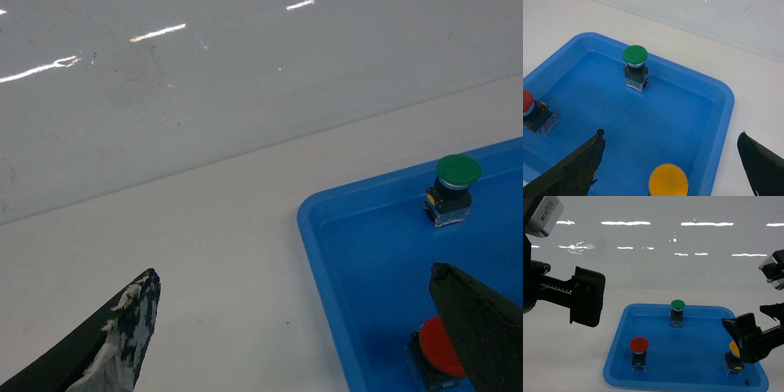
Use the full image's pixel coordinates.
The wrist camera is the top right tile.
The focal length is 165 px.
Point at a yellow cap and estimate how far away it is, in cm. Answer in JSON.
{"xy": [668, 181], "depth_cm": 15.9}
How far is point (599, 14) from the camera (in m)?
0.430
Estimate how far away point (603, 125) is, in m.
0.264
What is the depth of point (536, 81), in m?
0.275
